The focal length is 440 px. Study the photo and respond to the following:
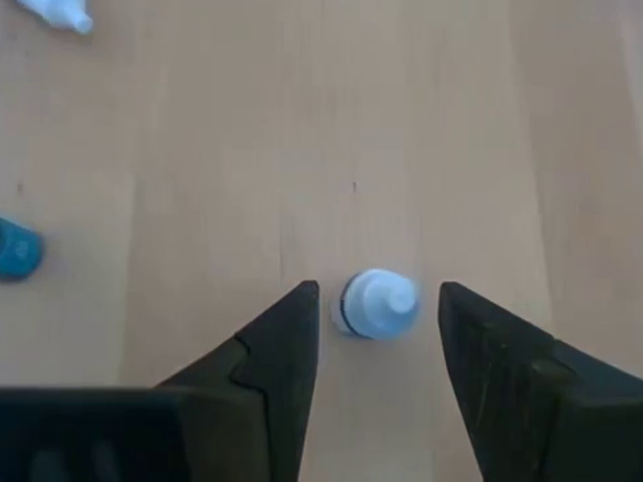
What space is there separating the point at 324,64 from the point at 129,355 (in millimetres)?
115

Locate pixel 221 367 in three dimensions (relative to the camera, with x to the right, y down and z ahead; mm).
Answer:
(-15, 19, 65)

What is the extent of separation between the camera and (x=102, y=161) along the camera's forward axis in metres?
0.14

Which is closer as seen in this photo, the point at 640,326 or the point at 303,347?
the point at 303,347

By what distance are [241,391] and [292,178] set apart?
0.315ft

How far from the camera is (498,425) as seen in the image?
7.6 centimetres

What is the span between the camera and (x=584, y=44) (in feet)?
0.56

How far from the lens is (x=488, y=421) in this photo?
80 millimetres

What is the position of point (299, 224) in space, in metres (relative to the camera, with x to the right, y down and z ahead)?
(-0.007, -0.005, 0.141)

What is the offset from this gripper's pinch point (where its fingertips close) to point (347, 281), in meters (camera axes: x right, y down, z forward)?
(-0.006, -0.006, 0.029)

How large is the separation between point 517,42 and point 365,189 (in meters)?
0.09

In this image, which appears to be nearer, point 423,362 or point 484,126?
point 423,362

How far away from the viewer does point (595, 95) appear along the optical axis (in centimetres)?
16.5

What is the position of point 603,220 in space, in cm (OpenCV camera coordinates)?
(10.3, -0.8, 15.3)

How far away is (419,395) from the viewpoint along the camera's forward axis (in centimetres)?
13.3

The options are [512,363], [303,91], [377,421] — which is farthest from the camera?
[303,91]

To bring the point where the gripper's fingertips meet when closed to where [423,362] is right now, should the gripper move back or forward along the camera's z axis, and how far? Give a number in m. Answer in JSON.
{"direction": "forward", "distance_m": 0.026}

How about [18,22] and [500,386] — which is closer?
[500,386]

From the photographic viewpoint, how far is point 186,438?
3.4 cm

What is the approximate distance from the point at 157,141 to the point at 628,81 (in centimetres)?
18.2

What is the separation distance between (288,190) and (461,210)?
0.06 meters

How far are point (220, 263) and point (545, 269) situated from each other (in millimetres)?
109

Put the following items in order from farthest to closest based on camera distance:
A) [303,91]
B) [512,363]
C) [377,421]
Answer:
[303,91] > [377,421] > [512,363]

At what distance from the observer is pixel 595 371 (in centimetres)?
6.4

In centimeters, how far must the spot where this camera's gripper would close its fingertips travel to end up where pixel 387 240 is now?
4.0

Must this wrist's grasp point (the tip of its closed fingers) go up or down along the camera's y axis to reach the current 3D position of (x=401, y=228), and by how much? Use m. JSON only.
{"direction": "up", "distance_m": 0.023}

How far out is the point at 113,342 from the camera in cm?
12.7
